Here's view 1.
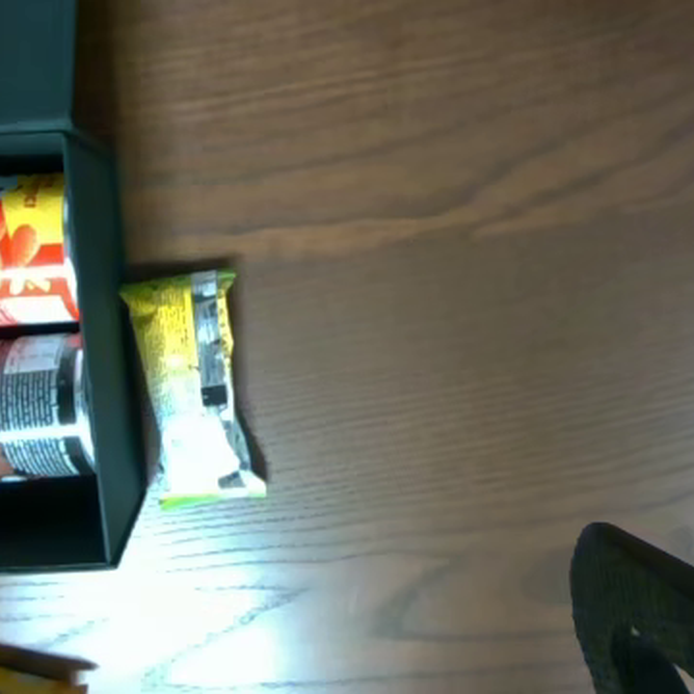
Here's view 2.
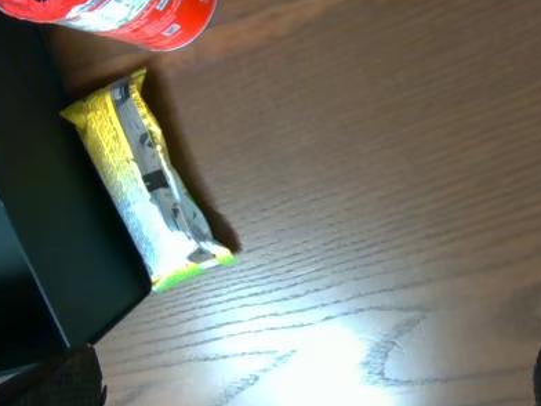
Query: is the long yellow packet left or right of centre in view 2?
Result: left
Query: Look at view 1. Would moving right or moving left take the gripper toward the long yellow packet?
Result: left
